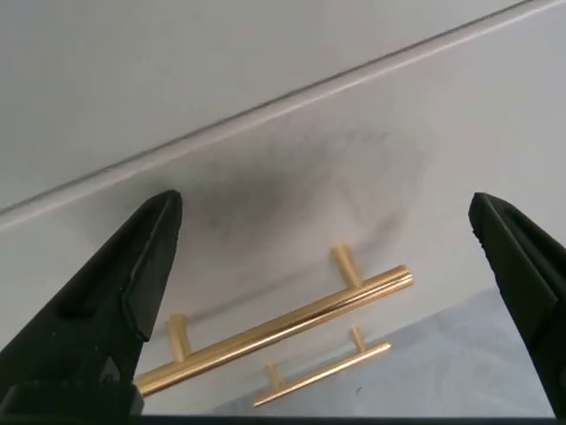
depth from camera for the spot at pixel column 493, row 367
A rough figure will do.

Looking through the camera, the spot at pixel column 493, row 367 is about 55 centimeters away.

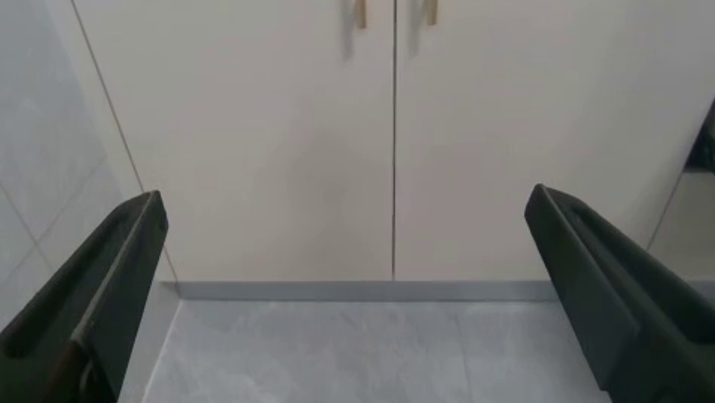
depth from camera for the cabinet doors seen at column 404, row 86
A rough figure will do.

Looking through the camera, the cabinet doors seen at column 404, row 86 is about 69 centimeters away.

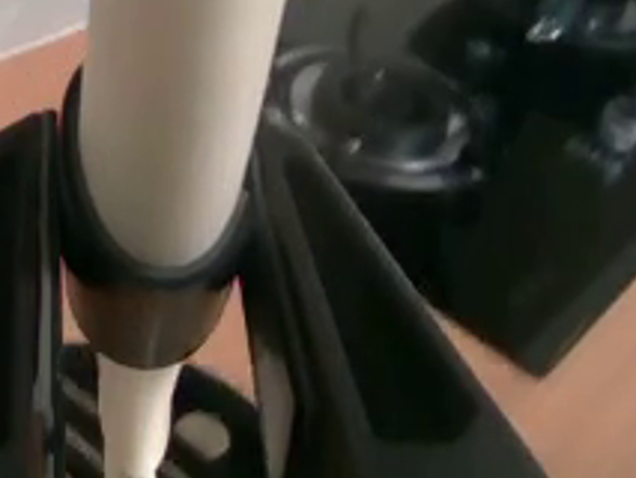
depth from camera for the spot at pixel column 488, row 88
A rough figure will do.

Looking through the camera, the spot at pixel column 488, row 88 is about 86 centimeters away.

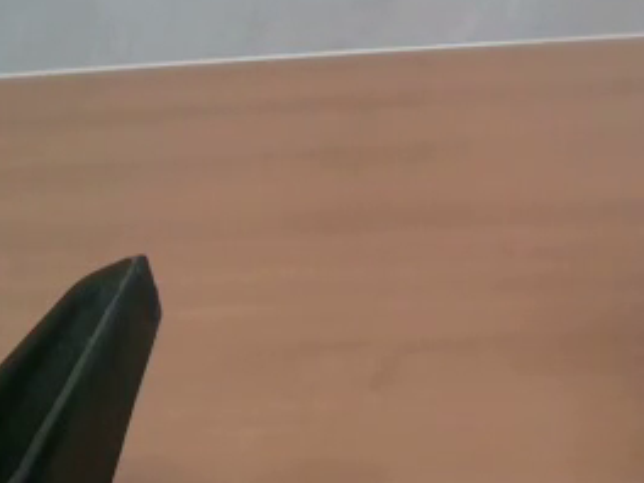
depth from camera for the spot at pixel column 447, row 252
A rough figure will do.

Looking through the camera, the spot at pixel column 447, row 252 is about 55 centimeters away.

